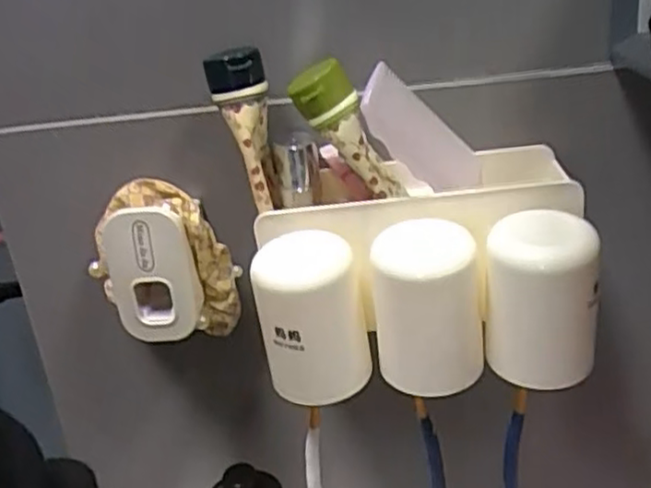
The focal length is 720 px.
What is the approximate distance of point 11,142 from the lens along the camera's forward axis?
1.730 feet

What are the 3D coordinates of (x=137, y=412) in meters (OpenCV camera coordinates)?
(-0.162, 0.146, 0.619)

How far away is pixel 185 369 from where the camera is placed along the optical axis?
60.8 cm

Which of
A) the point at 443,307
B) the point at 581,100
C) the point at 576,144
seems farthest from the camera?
the point at 576,144

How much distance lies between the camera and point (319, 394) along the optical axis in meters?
0.429

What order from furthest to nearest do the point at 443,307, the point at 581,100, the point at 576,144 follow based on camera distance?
the point at 576,144, the point at 581,100, the point at 443,307

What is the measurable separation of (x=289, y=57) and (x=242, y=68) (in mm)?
56

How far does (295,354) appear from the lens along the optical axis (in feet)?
1.377

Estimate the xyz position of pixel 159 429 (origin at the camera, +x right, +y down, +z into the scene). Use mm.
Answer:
(-144, 161, 620)

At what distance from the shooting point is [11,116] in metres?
0.523

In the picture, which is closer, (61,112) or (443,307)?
(443,307)

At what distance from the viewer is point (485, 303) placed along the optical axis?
1.331 ft

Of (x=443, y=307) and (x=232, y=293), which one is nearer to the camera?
(x=443, y=307)

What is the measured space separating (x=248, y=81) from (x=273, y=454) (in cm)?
33.1

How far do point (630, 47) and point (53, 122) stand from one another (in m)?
0.404

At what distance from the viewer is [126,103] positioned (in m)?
0.505

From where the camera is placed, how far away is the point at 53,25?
49.5cm

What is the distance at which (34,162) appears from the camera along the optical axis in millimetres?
537

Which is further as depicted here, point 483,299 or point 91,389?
point 91,389

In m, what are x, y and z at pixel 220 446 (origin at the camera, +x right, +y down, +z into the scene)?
(-0.091, 0.176, 0.623)

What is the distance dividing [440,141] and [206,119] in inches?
6.05

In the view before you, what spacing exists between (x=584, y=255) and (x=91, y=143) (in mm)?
350

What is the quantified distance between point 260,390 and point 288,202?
0.211m
